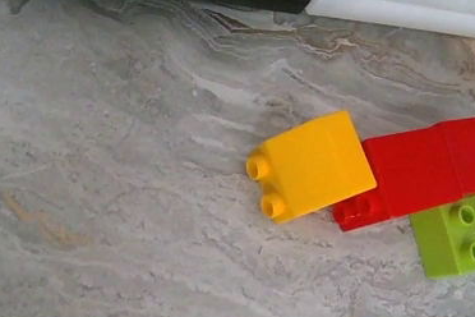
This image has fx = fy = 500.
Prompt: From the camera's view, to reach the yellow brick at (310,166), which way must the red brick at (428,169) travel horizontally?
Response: left

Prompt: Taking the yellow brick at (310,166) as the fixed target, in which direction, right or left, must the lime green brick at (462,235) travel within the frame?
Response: left

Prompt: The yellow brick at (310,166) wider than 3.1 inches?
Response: no

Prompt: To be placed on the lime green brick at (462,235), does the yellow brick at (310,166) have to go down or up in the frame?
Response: down

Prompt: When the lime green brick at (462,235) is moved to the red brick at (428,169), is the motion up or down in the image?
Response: up

